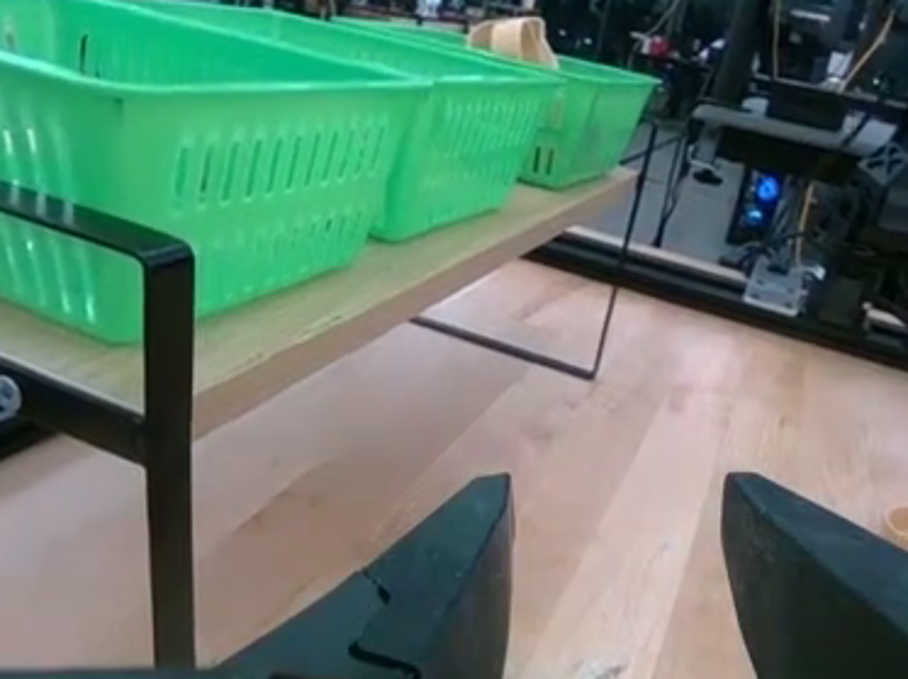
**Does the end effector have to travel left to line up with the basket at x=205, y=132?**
Yes.

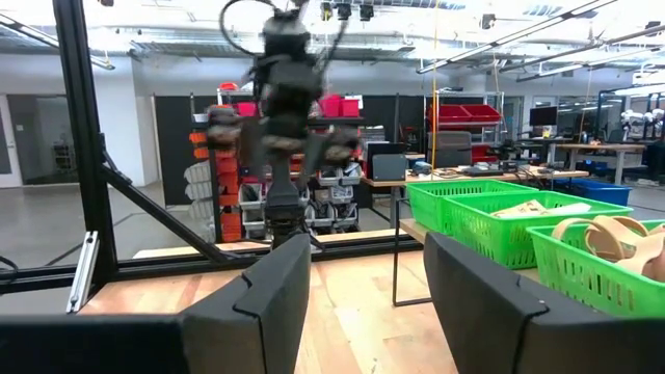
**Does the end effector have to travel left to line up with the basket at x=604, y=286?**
No.

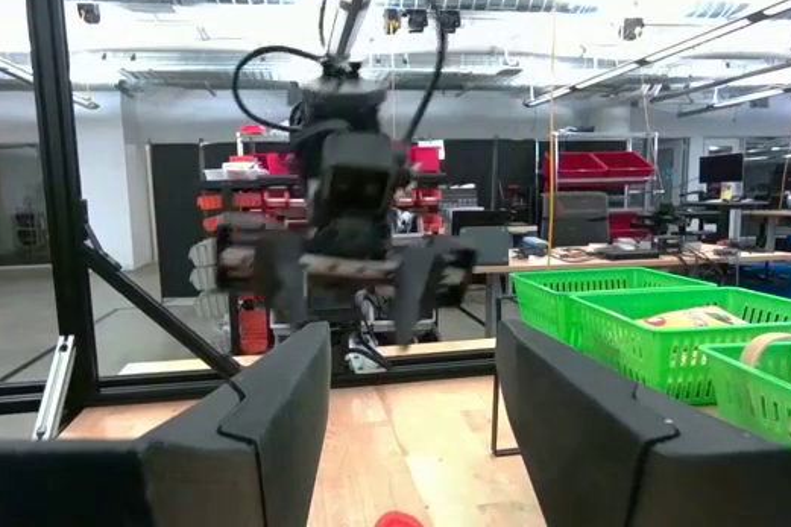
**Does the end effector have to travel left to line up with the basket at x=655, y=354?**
No.

